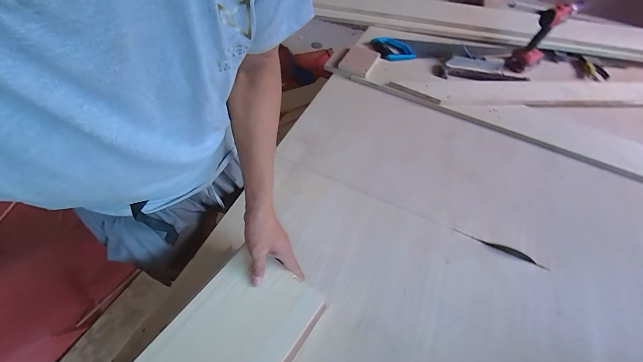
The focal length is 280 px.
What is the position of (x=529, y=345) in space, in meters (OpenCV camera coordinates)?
(0.397, 0.314, 0.536)

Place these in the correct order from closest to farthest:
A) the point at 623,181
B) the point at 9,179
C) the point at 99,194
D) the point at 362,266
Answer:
1. the point at 9,179
2. the point at 99,194
3. the point at 362,266
4. the point at 623,181

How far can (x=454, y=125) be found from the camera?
890 millimetres

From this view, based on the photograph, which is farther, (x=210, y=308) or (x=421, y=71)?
(x=421, y=71)

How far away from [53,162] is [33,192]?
0.047 metres

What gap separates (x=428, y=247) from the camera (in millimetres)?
655

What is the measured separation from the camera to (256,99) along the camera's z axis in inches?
17.95

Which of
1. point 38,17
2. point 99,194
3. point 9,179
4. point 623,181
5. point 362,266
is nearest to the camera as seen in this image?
point 38,17

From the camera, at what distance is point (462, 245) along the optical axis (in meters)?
0.662

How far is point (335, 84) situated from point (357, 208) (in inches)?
17.80

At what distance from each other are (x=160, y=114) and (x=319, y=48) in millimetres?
2322

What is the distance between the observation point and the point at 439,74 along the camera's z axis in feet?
3.287

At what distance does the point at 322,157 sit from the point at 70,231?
132.1 cm

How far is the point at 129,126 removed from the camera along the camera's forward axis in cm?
27.7

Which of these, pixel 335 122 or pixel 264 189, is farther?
pixel 335 122

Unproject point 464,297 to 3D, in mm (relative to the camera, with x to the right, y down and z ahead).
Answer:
(298, 243, 587)

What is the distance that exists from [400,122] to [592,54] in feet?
2.874

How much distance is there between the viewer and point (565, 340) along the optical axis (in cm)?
55.0

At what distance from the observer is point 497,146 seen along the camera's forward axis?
2.792 ft

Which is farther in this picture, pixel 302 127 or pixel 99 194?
pixel 302 127

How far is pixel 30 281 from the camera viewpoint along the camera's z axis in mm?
1158

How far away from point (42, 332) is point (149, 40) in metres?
1.455

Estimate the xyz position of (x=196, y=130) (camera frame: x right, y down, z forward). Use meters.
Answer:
(-0.157, -0.063, 0.352)
